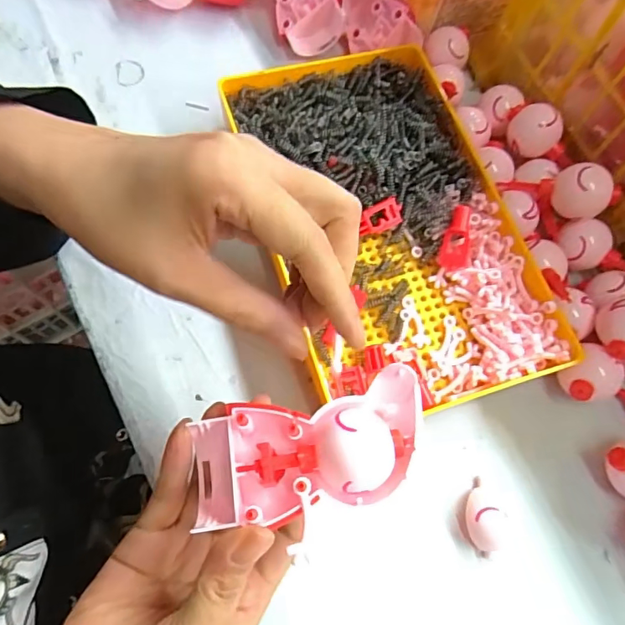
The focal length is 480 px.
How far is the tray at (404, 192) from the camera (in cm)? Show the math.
Opposite edges: (341, 57), (457, 406)
Physical size ~ 23.4 cm
Apparent size = sqrt((457 - 341)**2 + (406 - 57)**2) = 368 px
Depth = focal length * physical size / apparent size = 480 * 23.4 / 368 = 30.5 cm
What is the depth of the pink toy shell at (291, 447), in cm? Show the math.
Opposite edges: (196, 472), (420, 416)
Physical size ~ 10.0 cm
Apparent size = sqrt((420 - 196)**2 + (472 - 416)**2) = 231 px
Depth = focal length * physical size / apparent size = 480 * 10.0 / 231 = 20.8 cm
